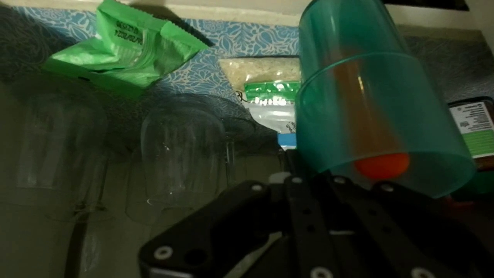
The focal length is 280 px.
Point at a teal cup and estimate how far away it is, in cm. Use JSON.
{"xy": [378, 132], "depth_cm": 12.8}
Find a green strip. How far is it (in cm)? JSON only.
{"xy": [479, 139], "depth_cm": 33.8}
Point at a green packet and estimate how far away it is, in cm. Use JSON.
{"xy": [139, 47], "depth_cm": 19.9}
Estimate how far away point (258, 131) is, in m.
0.403
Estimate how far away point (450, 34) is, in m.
0.251
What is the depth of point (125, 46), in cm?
19.2
